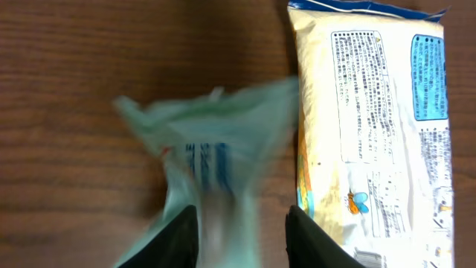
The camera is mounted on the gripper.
How far must I translate sideways so my jaws align with the long packet at <375, 190>? Give it in cm. Roughly is fine.
right by 9
Is the teal packet at <216, 135> inside 19 cm of the manipulator's finger tips?
Yes.
Robot, how far forward along the tool axis is the long packet at <375, 190> from your fingertips? Give it in cm. Roughly is fine. Leave out the unit.
5
